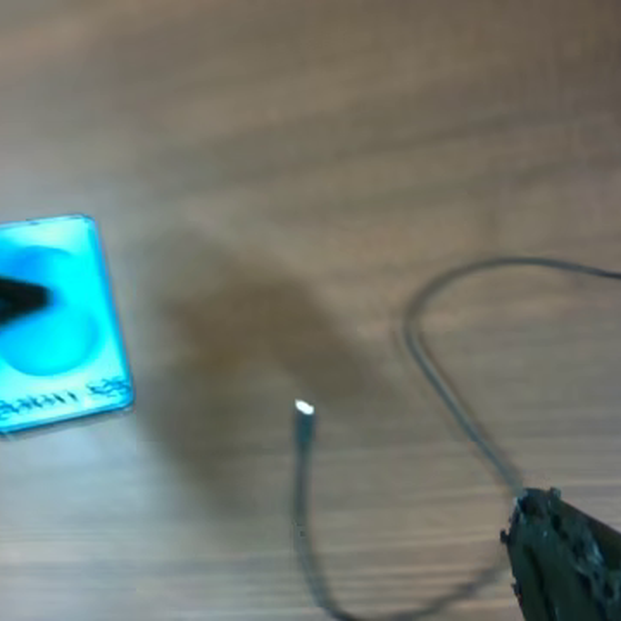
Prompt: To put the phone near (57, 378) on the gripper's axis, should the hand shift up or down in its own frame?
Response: Down.

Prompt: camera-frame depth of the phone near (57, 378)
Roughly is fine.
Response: 11 inches.

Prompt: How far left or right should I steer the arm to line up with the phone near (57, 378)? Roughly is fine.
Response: 4 inches left.

